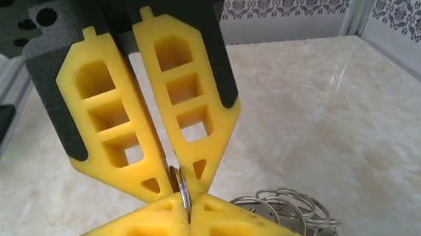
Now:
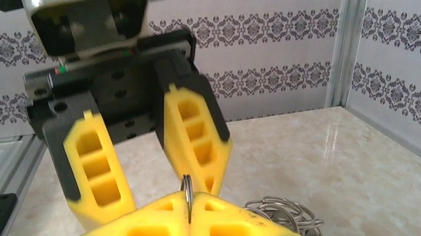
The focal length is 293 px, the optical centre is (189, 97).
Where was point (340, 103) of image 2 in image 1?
[356, 33]
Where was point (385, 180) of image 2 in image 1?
[394, 111]
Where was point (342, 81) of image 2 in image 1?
[363, 8]
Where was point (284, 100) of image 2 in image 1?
[296, 26]
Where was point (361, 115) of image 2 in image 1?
[377, 45]
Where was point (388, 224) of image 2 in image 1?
[391, 153]
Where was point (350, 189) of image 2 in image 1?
[357, 118]
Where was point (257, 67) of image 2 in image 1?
out of view
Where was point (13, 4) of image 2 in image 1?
moved
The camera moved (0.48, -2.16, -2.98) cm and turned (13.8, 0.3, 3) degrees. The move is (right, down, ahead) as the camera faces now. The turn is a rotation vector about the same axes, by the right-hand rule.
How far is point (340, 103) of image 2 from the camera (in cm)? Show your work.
Match in image 1: (356, 33)
Lens distortion: small
Without the rotation = (356, 33) rotated by (-13.8, -0.3, -3) degrees = (348, 96)
Disparity in x = 348 - 340 = 8 px, too small to triangulate
Depth ≈ 78.1 cm
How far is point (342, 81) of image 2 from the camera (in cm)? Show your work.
Match in image 1: (363, 8)
Lens distortion: small
Without the rotation = (363, 8) rotated by (-13.8, -0.3, -3) degrees = (350, 73)
Disparity in x = 350 - 342 = 8 px, too small to triangulate
Depth ≈ 76.0 cm
